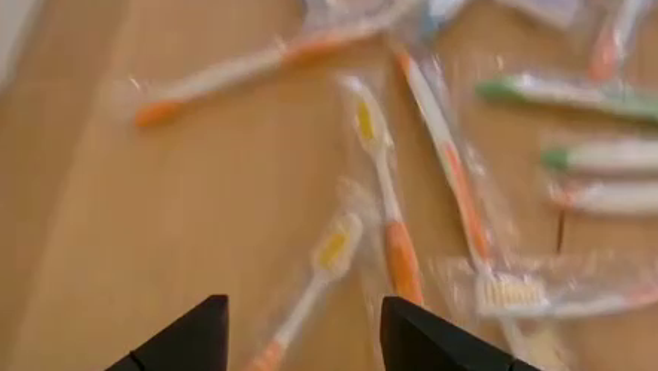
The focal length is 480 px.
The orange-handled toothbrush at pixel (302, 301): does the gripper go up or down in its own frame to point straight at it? down
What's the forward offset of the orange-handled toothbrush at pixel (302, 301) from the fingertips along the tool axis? 3.8 inches
